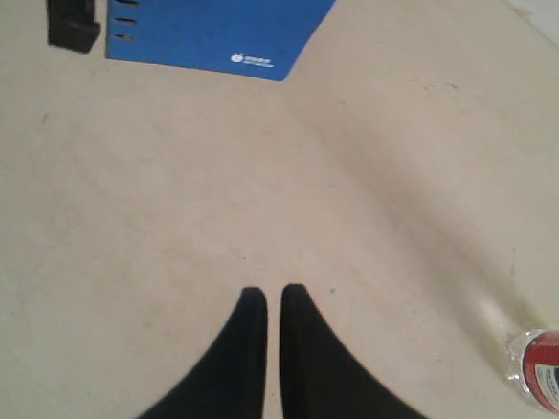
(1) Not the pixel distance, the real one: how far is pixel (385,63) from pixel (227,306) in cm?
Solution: 29.0
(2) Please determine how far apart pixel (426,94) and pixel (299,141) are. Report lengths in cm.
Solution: 13.9
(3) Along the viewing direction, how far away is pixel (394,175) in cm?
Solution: 45.1
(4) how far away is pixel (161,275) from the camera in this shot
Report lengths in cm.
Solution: 42.0
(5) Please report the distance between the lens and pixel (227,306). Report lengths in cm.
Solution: 41.4
